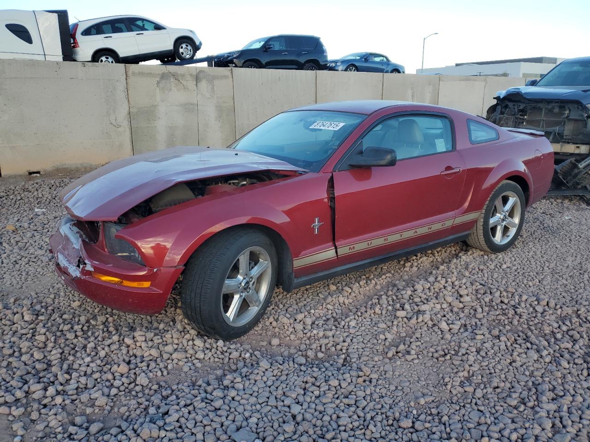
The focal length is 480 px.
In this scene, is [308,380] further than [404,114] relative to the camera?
No

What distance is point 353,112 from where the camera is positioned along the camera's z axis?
13.8 ft

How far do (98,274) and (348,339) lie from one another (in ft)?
5.74

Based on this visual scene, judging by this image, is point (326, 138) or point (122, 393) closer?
point (122, 393)

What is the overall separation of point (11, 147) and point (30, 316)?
207 inches

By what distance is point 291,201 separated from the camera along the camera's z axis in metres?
3.44

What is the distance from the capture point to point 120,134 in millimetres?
8688

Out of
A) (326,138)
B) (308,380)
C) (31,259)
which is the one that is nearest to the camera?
(308,380)

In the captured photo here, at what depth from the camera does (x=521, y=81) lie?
17266 millimetres

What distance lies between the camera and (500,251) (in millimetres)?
5090

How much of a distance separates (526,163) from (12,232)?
19.1 feet

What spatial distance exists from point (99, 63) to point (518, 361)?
7845mm

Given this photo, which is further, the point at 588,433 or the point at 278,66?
the point at 278,66

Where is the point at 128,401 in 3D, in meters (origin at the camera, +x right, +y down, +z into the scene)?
(-0.95, 1.03, 2.74)

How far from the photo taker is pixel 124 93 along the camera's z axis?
28.2 feet

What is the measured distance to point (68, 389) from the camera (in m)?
2.81

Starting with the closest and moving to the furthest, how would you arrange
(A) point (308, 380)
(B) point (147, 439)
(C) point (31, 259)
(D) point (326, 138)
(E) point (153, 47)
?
1. (B) point (147, 439)
2. (A) point (308, 380)
3. (D) point (326, 138)
4. (C) point (31, 259)
5. (E) point (153, 47)

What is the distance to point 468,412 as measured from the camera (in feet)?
8.87

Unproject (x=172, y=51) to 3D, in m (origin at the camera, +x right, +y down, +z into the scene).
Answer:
(-3.44, -4.76, 13.55)

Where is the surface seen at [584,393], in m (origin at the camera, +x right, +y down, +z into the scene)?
(1.73, 1.03, 2.88)

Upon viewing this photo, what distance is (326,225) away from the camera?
3650 mm

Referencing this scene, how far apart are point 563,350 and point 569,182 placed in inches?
187

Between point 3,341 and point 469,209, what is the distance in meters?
4.02
